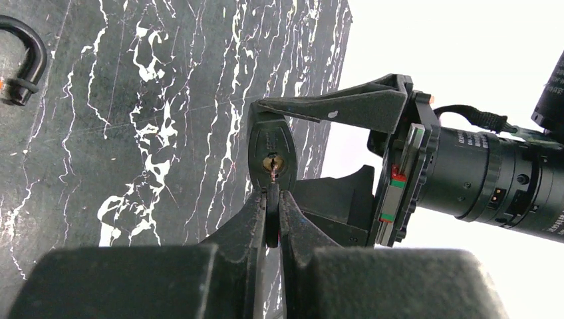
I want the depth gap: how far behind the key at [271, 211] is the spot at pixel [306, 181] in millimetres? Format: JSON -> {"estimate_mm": 94}
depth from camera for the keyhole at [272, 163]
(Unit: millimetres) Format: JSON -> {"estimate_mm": 169}
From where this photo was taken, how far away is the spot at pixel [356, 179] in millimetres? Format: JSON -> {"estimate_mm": 227}
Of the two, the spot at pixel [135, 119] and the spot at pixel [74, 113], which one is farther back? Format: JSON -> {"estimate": "spot at pixel [135, 119]"}
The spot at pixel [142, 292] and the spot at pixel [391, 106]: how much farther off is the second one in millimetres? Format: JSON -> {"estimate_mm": 115}
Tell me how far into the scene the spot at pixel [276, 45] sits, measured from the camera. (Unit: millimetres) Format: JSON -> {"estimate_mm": 403}
